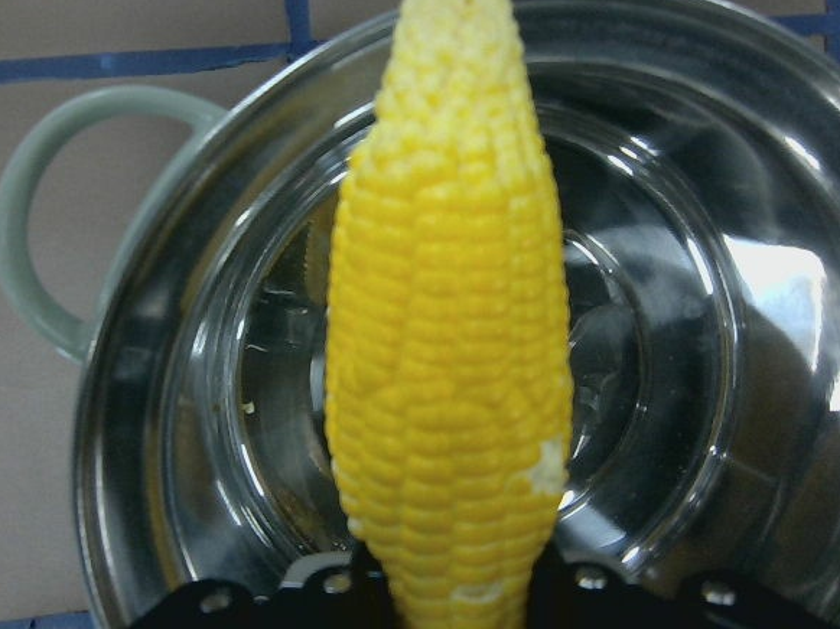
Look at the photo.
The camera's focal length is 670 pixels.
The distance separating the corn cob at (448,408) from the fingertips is 0.060 m.
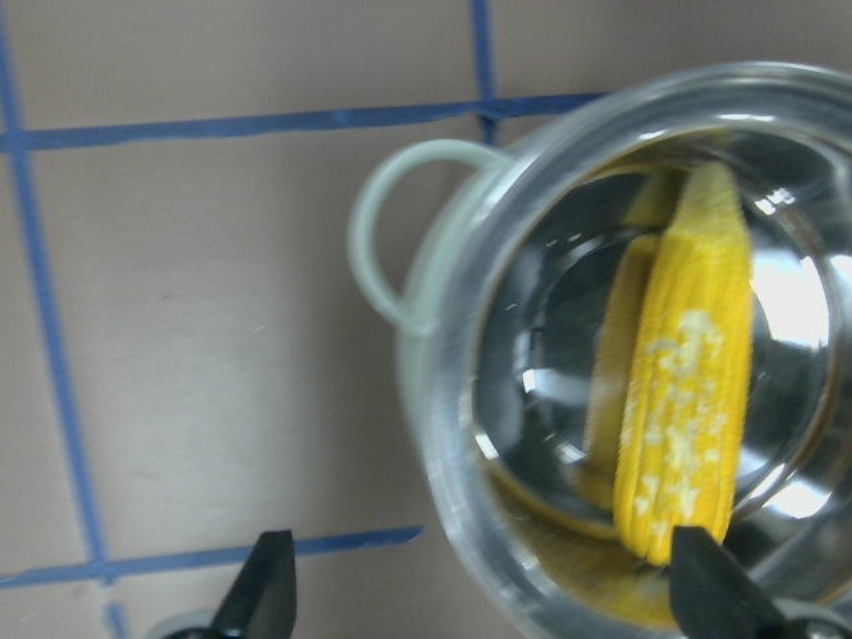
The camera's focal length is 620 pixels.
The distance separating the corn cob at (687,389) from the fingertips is 0.163 m.
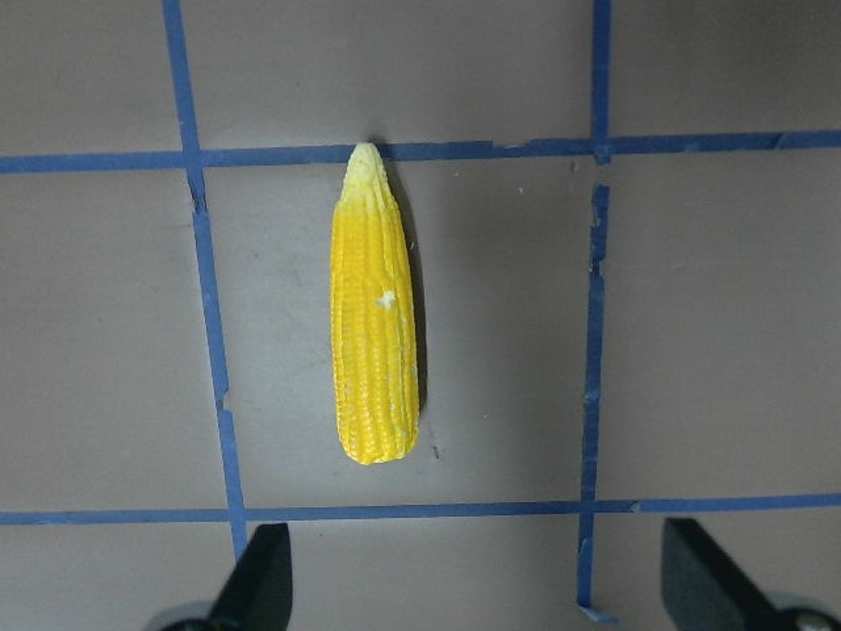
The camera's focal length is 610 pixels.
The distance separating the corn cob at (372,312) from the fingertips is 0.193 m.
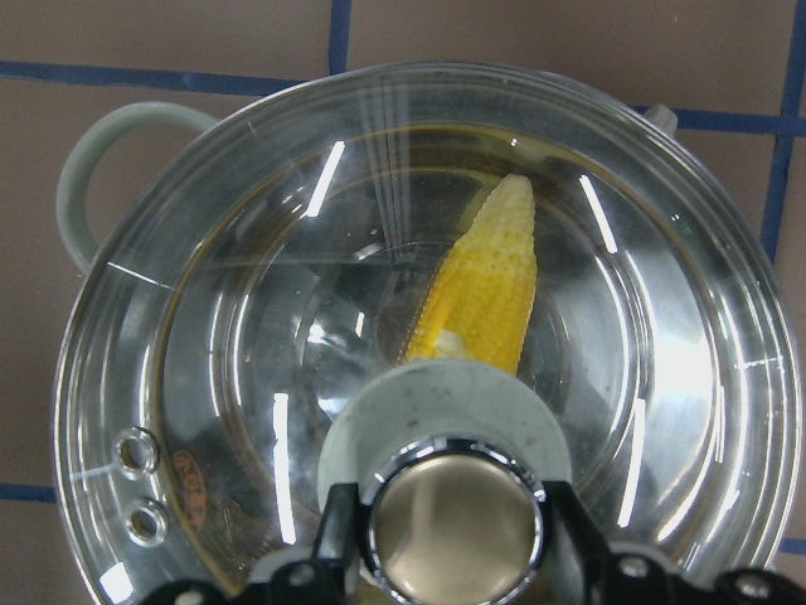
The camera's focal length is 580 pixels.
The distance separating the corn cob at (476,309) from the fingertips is 0.096 m.
